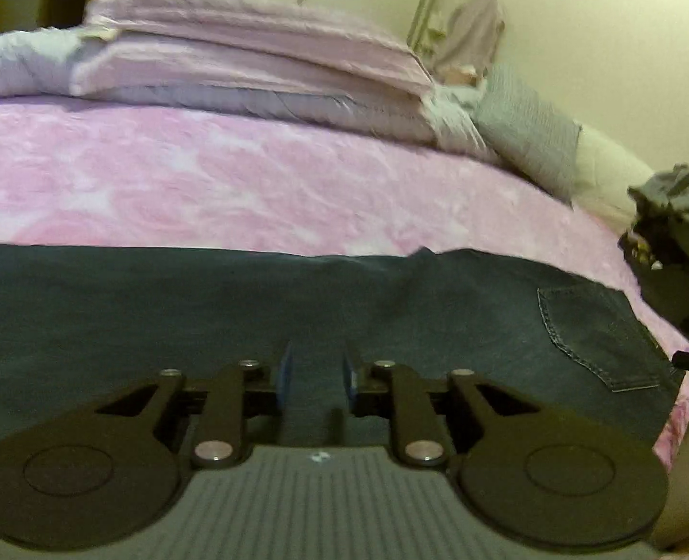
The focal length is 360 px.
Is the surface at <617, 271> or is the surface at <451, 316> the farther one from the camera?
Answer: the surface at <617, 271>
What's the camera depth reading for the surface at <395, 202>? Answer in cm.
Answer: 48.5 cm
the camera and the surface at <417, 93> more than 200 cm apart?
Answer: nope
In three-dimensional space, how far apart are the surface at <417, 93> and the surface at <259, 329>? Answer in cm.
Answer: 68.5 cm
